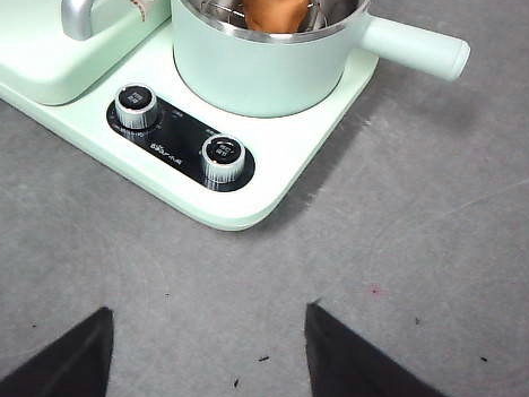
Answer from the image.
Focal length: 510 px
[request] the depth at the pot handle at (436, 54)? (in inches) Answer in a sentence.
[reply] The estimated depth of the pot handle at (436, 54) from the camera is 15.0 in.
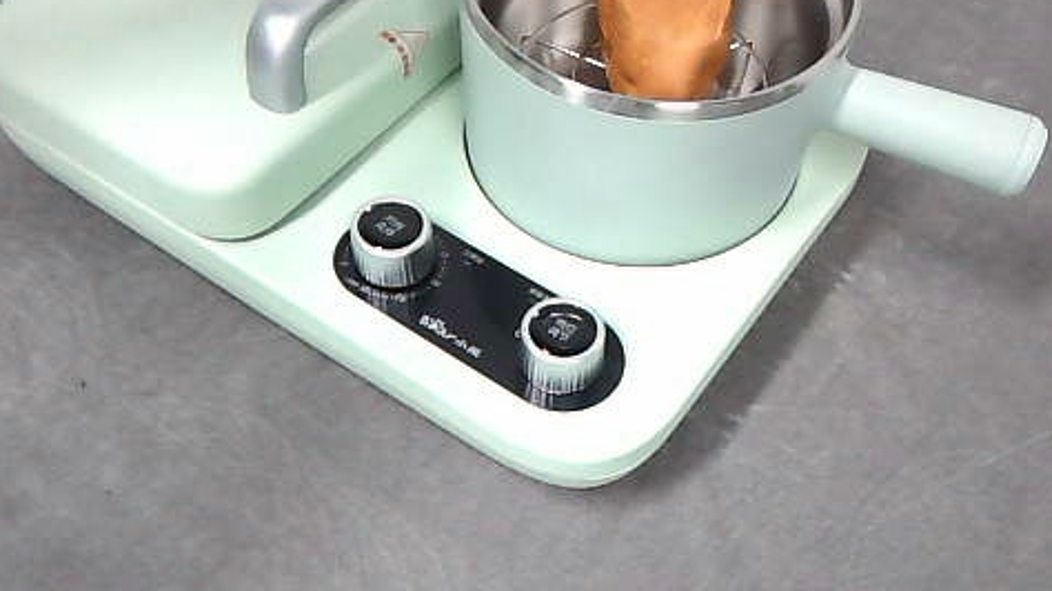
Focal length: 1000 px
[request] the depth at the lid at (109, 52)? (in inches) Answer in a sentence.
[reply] The estimated depth of the lid at (109, 52) from the camera is 16.9 in.
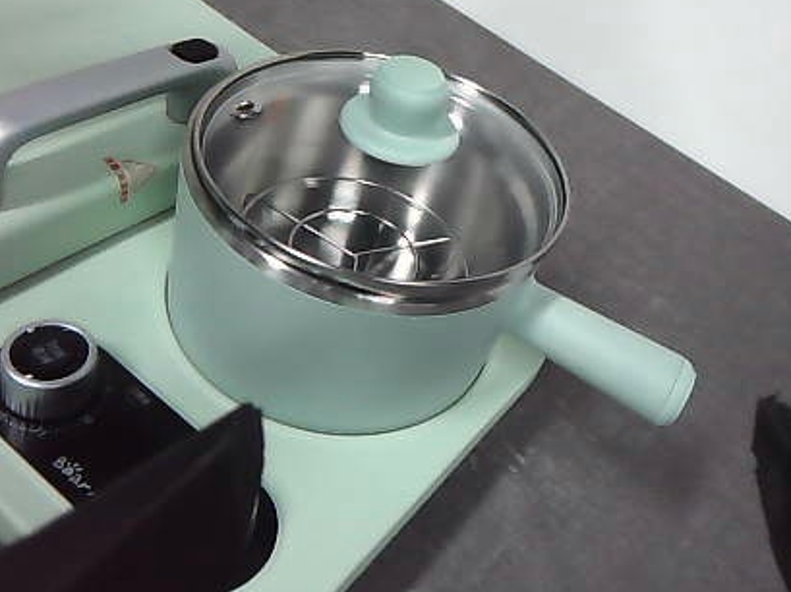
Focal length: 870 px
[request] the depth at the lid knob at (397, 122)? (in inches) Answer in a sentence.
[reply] The estimated depth of the lid knob at (397, 122) from the camera is 13.5 in.
